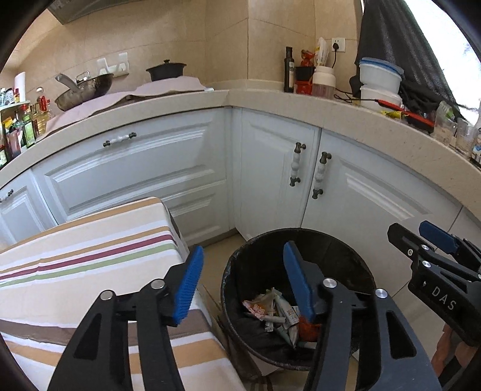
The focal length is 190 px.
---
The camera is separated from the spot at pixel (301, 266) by 9.0 centimetres.
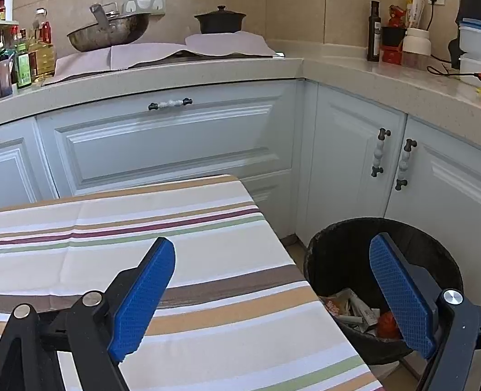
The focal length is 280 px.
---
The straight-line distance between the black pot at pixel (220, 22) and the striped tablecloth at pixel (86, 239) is 84.3 centimetres.
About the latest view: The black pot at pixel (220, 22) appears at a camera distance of 85.1 centimetres.
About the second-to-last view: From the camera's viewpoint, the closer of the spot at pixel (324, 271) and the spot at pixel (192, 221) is the spot at pixel (324, 271).
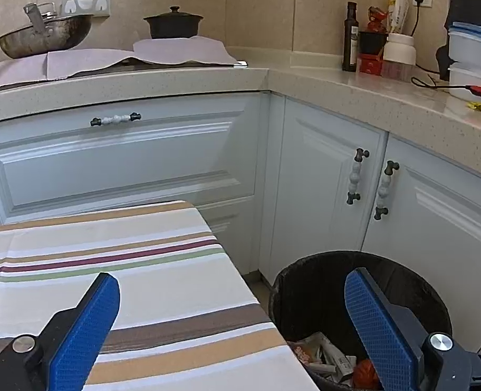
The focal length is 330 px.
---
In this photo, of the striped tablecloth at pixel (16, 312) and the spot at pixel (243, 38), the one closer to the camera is the striped tablecloth at pixel (16, 312).
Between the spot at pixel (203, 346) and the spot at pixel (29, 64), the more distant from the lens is the spot at pixel (29, 64).
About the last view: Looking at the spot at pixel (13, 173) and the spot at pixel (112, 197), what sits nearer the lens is the spot at pixel (13, 173).
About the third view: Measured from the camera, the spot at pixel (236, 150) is 88.4 centimetres away.
